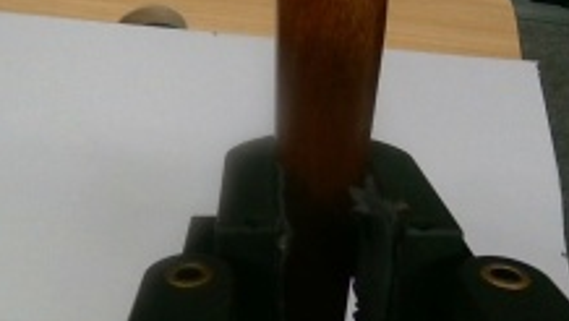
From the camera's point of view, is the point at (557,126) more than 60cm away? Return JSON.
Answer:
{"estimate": true}
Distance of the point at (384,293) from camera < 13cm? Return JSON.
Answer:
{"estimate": true}
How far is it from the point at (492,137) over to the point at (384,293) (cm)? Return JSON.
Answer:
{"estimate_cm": 28}
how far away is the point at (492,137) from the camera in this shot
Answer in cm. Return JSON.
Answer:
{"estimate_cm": 33}
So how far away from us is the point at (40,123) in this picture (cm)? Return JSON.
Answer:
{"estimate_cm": 32}
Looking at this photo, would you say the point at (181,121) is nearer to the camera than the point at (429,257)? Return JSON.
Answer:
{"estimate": false}
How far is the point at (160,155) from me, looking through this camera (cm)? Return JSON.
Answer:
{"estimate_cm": 32}
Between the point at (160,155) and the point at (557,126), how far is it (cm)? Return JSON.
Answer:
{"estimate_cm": 105}
